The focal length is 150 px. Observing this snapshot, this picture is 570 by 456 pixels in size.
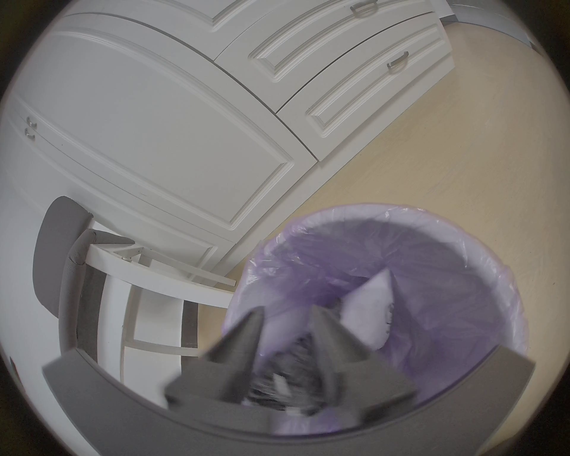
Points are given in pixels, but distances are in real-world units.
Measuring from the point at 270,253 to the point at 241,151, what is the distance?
31.2 cm

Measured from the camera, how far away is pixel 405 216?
7.0 cm

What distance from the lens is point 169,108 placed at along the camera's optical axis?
0.229m

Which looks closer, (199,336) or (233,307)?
(233,307)

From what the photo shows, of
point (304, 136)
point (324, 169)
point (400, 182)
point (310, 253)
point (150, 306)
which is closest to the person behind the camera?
point (310, 253)

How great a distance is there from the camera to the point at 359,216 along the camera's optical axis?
9.0 cm

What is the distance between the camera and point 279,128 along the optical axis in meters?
0.327

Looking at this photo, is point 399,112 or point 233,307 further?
point 399,112

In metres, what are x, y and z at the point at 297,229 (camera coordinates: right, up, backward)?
(0.010, -0.001, -0.120)

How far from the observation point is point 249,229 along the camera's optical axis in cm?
53.4

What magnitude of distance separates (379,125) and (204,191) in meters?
0.545

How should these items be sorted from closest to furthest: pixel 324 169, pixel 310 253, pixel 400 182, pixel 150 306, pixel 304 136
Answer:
pixel 310 253 < pixel 400 182 < pixel 304 136 < pixel 324 169 < pixel 150 306

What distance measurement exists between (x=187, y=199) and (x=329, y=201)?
405 mm

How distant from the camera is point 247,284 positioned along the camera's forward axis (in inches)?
5.59

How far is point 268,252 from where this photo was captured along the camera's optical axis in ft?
0.440

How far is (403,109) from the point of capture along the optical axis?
32.8 centimetres

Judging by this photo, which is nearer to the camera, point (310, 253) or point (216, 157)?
point (310, 253)

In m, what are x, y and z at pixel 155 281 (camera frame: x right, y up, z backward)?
(-0.164, -0.067, -0.153)

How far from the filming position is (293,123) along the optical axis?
32.6 centimetres

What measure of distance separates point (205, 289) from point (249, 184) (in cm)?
30.0

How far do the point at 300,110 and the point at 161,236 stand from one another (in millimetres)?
569

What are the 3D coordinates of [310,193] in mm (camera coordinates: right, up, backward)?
(84, 112, -485)

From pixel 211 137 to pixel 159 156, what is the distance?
141mm
